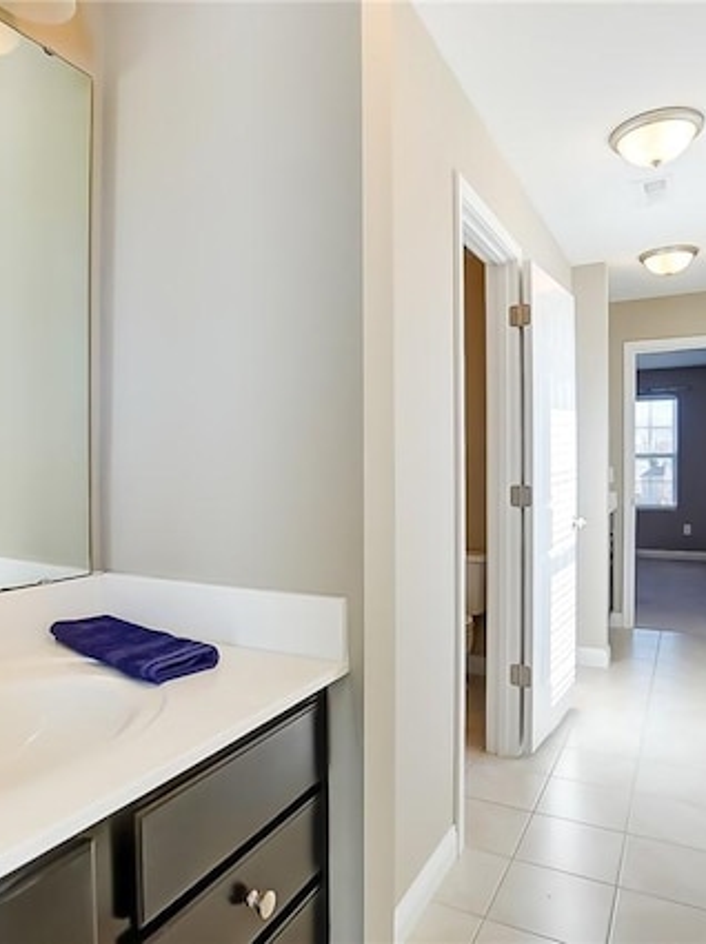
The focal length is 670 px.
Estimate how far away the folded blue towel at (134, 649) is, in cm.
128.0
